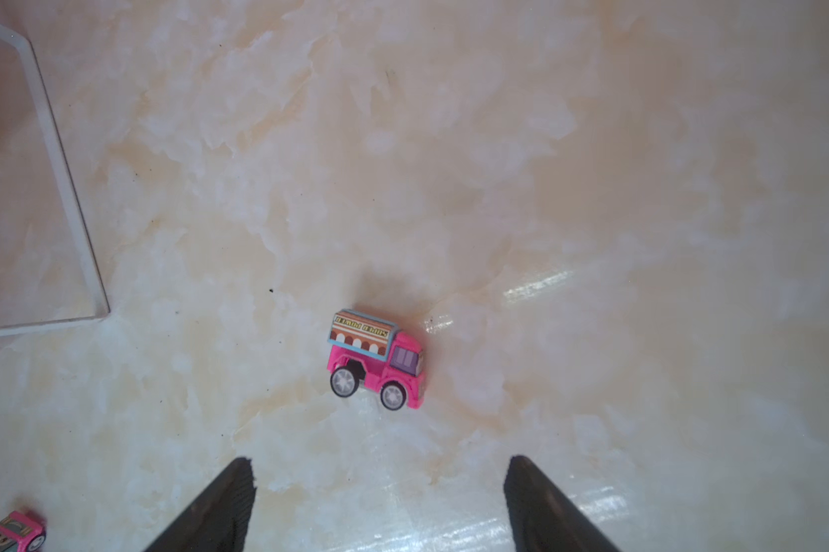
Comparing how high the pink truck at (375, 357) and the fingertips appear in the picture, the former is higher.
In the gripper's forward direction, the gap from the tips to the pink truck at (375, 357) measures 2 inches.
